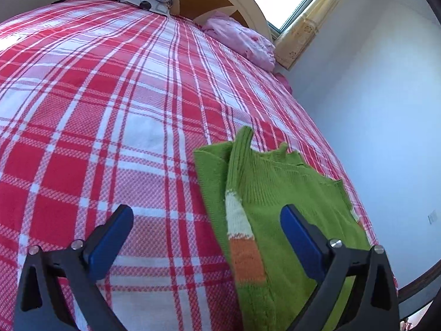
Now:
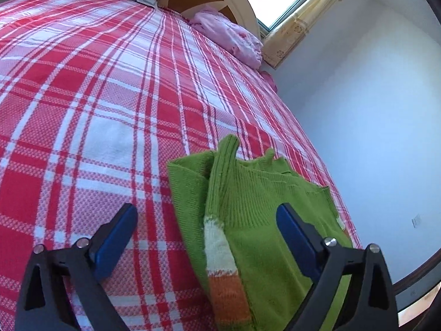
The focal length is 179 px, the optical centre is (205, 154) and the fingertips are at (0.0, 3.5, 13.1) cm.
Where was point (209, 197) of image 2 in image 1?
[229, 175]
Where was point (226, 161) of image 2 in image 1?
[243, 147]
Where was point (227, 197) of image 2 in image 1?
[244, 178]
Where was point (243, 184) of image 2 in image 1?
[258, 170]
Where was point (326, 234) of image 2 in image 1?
[335, 231]
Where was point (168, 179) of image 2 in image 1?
[194, 164]
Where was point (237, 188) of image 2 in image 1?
[253, 173]
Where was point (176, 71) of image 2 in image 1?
[195, 76]
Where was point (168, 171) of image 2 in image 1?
[193, 157]
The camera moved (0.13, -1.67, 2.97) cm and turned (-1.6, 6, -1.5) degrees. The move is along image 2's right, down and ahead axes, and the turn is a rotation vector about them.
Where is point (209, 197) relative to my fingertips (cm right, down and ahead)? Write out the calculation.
Same point in image 1: (229, 175)
Lens distortion: small
With the camera's turn undone = (229, 175) rotated by (1.6, -6, 1.5) degrees = (210, 170)
Parallax in y = 170 - 197 = -27 px
Pixels from centre = 170 - 154 = 16 px
Depth = (focal length × move down - pixels from centre × move ahead) / parallax = (179 × (-1.67) - 16 × 2.97) / (-27) = (-298.93 - 47.52) / (-27) = -346.45 / (-27) = 12.8 cm
Right of the camera = (x - centre x) × depth / focal length = (209 - 205) × 12.8 / 179 = 0.3 cm
Down from the camera = (y - centre y) × depth / focal length = (197 - 154) × 12.8 / 179 = 3.1 cm
Offset = (right, down, depth) - fingertips = (0.3, 3.1, 12.8) - (0.0, 3.5, 13.1) = (0.3, -0.4, -0.3) cm
Would closing now pinch that exact spot? yes
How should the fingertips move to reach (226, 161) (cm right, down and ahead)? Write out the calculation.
Same point in image 1: (243, 147)
Lens distortion: small
With the camera's turn undone = (243, 147) rotated by (1.6, -6, 1.5) degrees = (224, 143)
Parallax in y = 143 - 161 = -18 px
Pixels from centre = 143 - 154 = -11 px
Depth = (focal length × move down - pixels from centre × move ahead) / parallax = (179 × (-1.67) - (-11) × 2.97) / (-18) = (-298.93 - (-32.67)) / (-18) = -266.26 / (-18) = 14.8 cm
Right of the camera = (x - centre x) × depth / focal length = (226 - 205) × 14.8 / 179 = 1.7 cm
Down from the camera = (y - centre y) × depth / focal length = (161 - 154) × 14.8 / 179 = 0.6 cm
Offset = (right, down, depth) - fingertips = (1.7, 0.6, 14.8) - (0.0, 3.5, 13.1) = (1.7, -2.9, 1.7) cm
Would closing now pinch that exact spot? no
